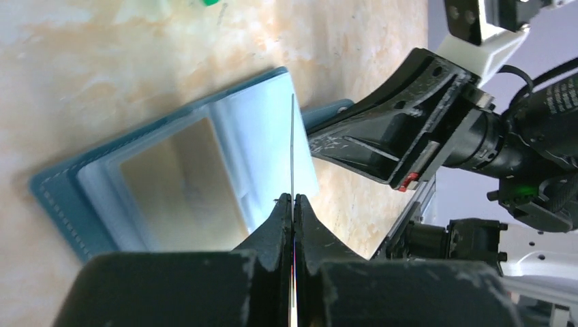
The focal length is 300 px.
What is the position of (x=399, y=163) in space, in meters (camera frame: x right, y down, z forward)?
(0.083, 0.000, 0.231)

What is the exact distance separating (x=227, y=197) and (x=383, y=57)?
1.057ft

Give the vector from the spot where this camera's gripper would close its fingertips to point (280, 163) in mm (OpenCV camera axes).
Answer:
(-9, -19, 56)

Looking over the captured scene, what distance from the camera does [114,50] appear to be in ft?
0.405

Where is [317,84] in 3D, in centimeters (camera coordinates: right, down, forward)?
(2.1, -7.1, 26.2)

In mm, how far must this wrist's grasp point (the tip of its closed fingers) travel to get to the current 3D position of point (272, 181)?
54

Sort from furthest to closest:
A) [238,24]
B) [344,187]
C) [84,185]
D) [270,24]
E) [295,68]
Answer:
1. [344,187]
2. [295,68]
3. [270,24]
4. [238,24]
5. [84,185]

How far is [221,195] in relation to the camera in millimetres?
171

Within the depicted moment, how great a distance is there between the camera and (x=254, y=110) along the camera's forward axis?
182 millimetres

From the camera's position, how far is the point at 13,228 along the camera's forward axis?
0.328 ft

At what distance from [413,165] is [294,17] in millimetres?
147

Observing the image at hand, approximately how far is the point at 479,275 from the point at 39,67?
14.0 cm

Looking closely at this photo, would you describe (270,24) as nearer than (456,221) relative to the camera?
Yes

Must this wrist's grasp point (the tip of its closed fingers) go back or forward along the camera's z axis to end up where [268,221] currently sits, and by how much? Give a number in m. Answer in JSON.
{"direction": "back", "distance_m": 0.044}

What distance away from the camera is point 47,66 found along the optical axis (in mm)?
105

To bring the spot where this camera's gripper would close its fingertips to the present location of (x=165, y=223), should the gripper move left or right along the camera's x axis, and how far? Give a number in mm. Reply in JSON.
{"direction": "left", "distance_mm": 61}

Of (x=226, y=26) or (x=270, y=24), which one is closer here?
(x=226, y=26)

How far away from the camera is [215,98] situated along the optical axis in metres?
0.166

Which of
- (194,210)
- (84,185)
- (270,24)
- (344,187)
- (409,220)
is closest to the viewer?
(84,185)

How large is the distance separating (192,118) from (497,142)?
0.238 meters

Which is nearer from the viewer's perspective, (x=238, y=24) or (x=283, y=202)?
(x=283, y=202)

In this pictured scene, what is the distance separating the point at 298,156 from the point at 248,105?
0.059 meters

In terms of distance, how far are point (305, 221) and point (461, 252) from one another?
0.438m

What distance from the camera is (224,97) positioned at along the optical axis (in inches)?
6.61

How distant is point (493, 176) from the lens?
0.272 meters

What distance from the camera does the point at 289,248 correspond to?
8.6cm

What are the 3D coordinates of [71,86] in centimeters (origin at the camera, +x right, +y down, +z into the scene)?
(-8.5, -3.0, 11.1)
